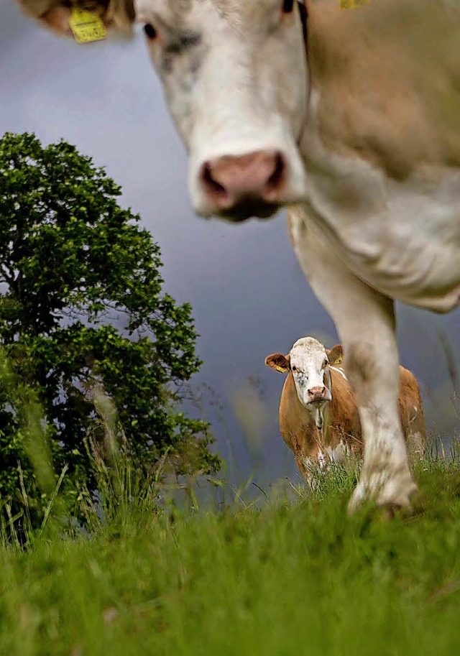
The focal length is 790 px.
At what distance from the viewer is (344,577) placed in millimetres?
2615

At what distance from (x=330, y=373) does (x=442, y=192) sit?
21.9ft

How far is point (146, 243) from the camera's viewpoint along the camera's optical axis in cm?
1627

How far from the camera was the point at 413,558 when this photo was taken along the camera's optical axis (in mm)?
2787

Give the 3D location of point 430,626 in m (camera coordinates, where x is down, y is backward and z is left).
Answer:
(0.70, -1.85, -0.47)

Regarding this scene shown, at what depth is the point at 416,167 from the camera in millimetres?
4164

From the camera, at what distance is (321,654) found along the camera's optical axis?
5.39 ft

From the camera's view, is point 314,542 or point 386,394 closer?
point 314,542

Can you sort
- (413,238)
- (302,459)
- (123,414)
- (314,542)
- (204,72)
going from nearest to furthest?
1. (314,542)
2. (204,72)
3. (413,238)
4. (302,459)
5. (123,414)

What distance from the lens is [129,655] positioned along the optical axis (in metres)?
1.87

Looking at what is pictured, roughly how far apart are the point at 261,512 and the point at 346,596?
4.85 ft

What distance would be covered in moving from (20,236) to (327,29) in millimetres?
12918

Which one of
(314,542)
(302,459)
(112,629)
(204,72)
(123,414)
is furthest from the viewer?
(123,414)

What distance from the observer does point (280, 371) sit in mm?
10742

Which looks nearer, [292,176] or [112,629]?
[112,629]

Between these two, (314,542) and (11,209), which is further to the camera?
(11,209)

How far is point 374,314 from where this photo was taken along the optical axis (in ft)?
14.7

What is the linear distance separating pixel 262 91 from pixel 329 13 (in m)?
1.06

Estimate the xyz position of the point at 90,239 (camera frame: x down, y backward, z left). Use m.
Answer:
(-1.78, -15.97, 2.81)

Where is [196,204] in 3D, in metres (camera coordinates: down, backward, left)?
(-0.51, -3.29, 0.14)

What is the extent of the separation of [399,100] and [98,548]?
270 centimetres

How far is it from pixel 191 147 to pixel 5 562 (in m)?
2.04

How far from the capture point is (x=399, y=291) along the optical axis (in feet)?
14.3
